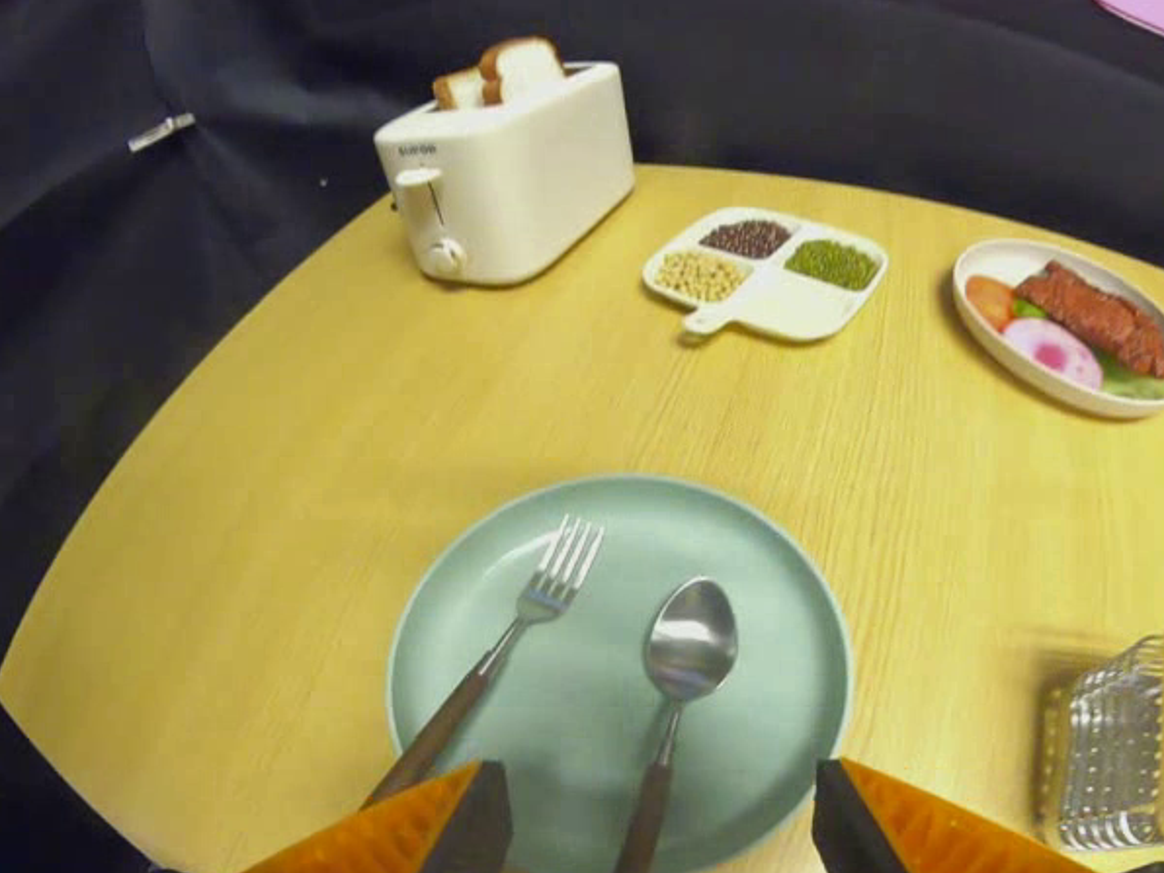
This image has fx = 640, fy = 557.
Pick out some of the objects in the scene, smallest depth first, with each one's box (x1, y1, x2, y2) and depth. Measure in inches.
1. silver fork: [363, 516, 603, 807]; 12.3 in
2. bread slice: [478, 35, 564, 104]; 14.2 in
3. white toaster: [375, 62, 635, 285]; 15.2 in
4. white divided dish: [641, 207, 889, 342]; 16.6 in

